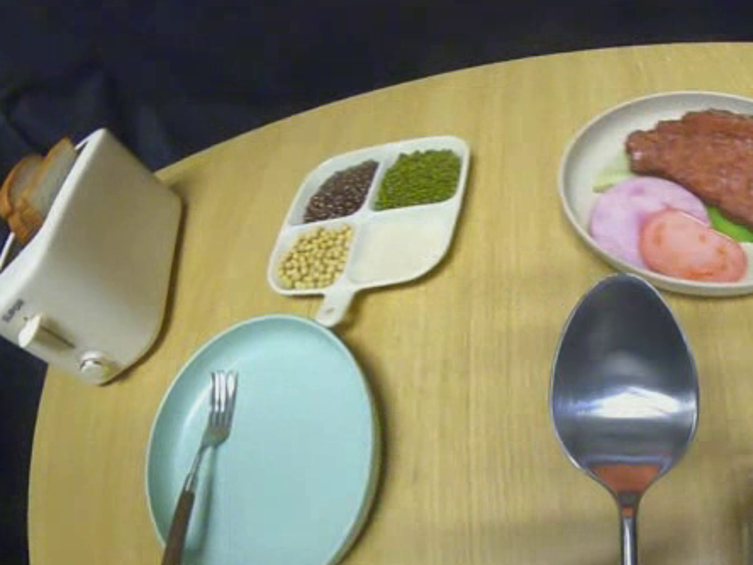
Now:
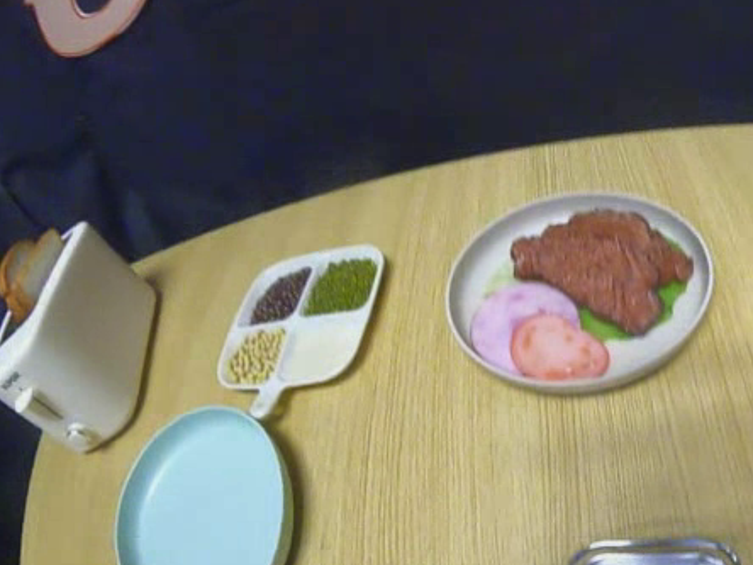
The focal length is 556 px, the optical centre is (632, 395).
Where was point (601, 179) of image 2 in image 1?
[703, 82]
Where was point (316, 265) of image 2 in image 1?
[383, 157]
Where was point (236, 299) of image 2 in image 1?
[284, 197]
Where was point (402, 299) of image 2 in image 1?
[493, 192]
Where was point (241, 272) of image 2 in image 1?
[285, 173]
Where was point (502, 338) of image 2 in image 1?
[628, 233]
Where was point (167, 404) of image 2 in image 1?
[201, 322]
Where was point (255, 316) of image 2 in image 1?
[310, 213]
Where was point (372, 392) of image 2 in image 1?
[467, 293]
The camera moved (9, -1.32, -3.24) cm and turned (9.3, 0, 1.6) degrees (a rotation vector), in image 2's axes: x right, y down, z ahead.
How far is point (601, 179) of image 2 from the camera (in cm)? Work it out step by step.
In image 1: (703, 82)
Lens distortion: too large to triangulate
Estimated depth ≈ 52.9 cm
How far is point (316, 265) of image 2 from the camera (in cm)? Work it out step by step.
In image 1: (383, 157)
Lens distortion: too large to triangulate
Estimated depth ≈ 47.4 cm
